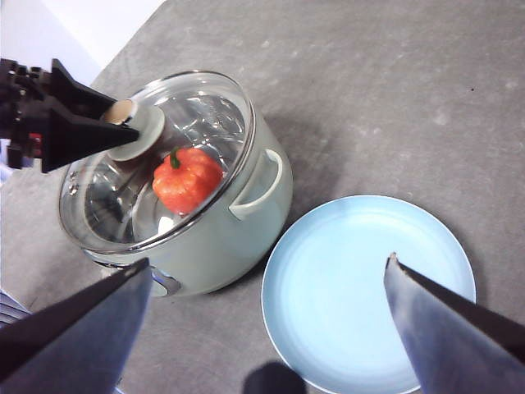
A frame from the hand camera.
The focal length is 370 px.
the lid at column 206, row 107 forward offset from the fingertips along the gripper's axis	34.4 centimetres
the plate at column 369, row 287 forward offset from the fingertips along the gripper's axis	19.5 centimetres
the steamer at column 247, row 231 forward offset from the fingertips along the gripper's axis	21.4 centimetres
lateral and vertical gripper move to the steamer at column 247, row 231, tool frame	2.1 centimetres to the left; 9.3 centimetres down
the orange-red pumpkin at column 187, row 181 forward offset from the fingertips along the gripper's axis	26.8 centimetres
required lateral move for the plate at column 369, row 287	right
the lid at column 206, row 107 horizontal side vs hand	left
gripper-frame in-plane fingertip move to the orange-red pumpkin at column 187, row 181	8.9 centimetres to the left; 6.0 centimetres down
